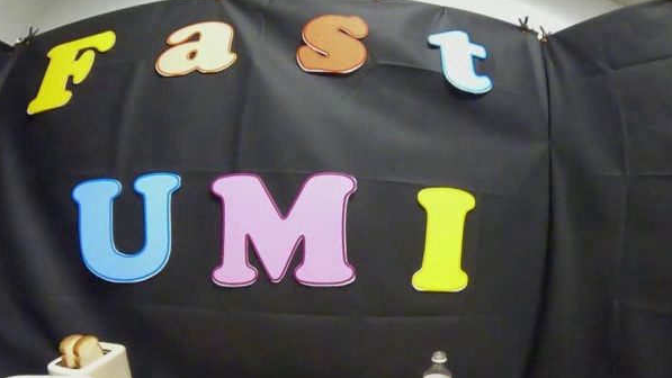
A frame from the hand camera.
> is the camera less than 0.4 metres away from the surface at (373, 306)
No
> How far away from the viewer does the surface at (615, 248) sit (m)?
Roughly 0.730 metres from the viewpoint.
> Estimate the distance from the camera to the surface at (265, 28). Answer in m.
Somewhere near 0.978 metres.
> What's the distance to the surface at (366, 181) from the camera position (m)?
Maybe 0.931 metres.
